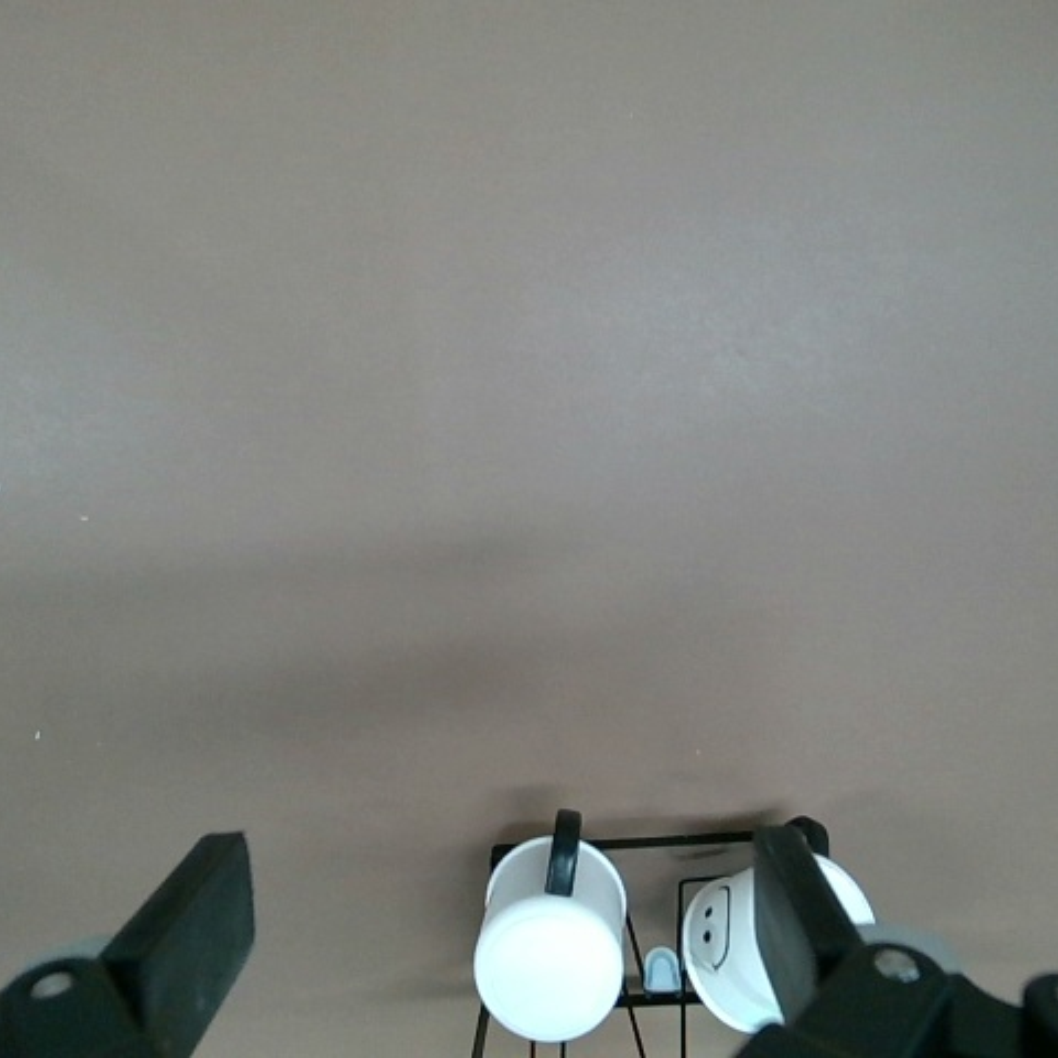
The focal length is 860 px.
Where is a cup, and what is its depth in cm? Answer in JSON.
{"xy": [547, 964], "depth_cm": 49.4}
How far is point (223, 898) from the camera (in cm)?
13.7
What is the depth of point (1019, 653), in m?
0.608
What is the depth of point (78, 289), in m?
0.592
